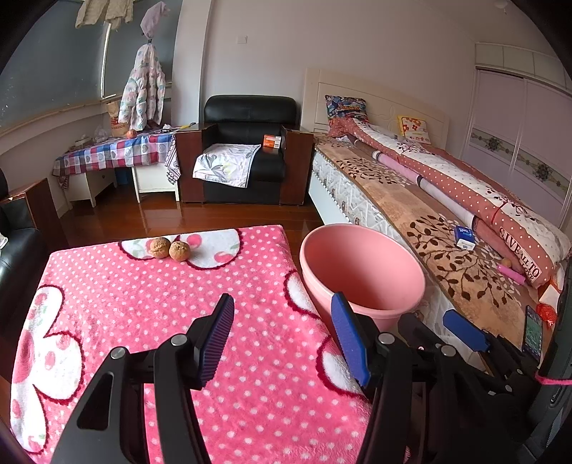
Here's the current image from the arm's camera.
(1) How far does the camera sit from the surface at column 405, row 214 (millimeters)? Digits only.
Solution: 590
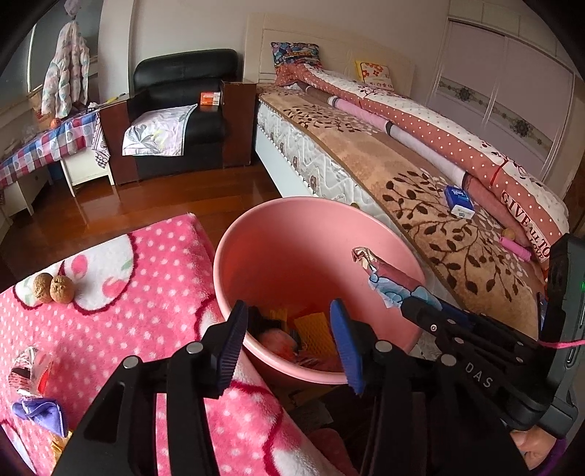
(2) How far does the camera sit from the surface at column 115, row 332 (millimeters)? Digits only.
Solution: 163
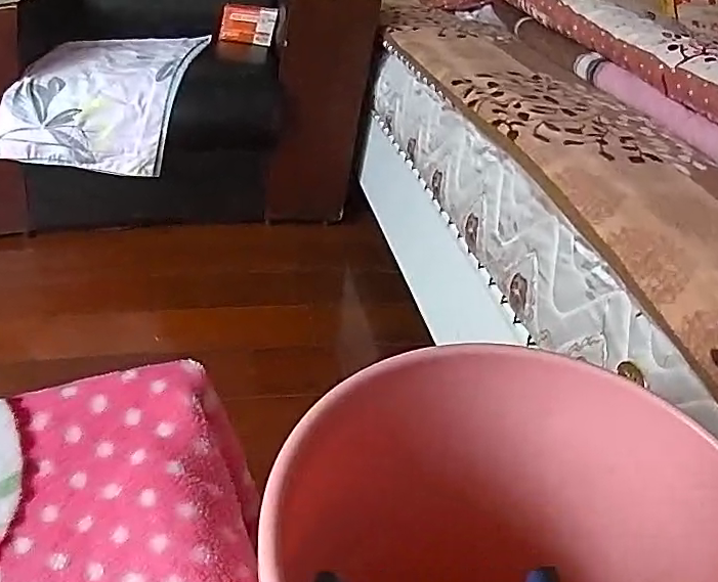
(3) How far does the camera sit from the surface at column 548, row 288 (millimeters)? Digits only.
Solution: 671
